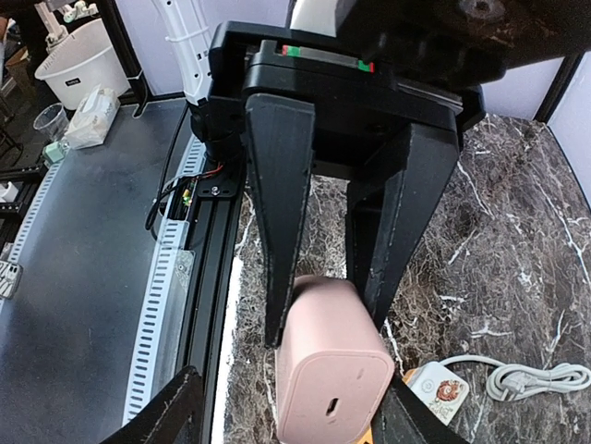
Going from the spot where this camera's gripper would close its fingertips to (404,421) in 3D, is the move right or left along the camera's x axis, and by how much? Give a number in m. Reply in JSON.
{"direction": "right", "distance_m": 0.028}

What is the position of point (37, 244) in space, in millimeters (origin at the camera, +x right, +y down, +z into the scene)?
(-493, 43, 491)

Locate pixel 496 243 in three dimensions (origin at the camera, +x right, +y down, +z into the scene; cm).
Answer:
(33.7, 3.4, 43.4)

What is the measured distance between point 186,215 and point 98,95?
0.41 metres

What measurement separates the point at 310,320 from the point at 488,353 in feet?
1.34

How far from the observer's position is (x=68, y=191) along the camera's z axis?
1.820ft

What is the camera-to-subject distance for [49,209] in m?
0.53

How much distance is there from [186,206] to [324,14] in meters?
0.47

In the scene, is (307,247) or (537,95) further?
(537,95)

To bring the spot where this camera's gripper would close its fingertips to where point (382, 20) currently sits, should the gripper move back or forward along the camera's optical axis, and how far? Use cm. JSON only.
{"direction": "back", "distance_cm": 5.0}

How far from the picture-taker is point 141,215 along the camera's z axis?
0.51 meters

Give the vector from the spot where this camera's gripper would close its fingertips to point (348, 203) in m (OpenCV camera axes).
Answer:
(0.028, -0.061, 0.050)

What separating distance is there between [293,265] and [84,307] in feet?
1.57

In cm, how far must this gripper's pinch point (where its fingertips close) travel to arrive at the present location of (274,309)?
2.6

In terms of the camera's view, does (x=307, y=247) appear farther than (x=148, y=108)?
No

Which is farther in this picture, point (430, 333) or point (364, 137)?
point (430, 333)

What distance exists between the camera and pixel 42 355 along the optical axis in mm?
379

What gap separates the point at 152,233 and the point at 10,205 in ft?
1.32

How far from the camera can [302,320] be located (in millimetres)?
86

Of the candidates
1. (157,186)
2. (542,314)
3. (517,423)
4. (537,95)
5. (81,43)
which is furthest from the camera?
(81,43)

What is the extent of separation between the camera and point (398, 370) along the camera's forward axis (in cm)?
35.7

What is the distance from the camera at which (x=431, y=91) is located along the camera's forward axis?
9.5 cm

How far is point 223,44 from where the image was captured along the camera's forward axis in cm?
8.8

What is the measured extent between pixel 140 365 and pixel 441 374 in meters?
0.38

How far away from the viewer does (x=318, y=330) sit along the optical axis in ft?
0.26

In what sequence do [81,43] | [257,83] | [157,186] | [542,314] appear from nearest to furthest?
[257,83]
[542,314]
[157,186]
[81,43]

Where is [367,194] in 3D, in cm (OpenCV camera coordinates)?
(3.2, -1.1, 12.1)
